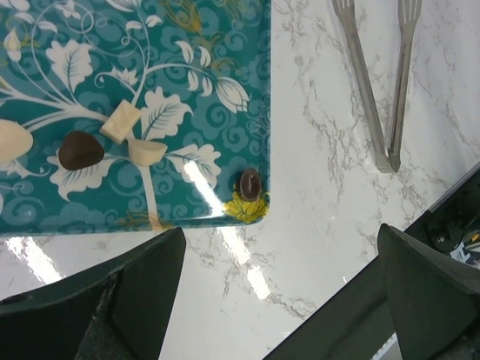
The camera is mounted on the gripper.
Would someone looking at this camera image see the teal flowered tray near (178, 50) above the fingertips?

yes

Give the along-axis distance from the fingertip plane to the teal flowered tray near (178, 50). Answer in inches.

9.6 inches

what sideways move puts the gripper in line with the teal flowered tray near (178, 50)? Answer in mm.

102 millimetres to the left

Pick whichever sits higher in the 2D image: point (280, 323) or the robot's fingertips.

the robot's fingertips

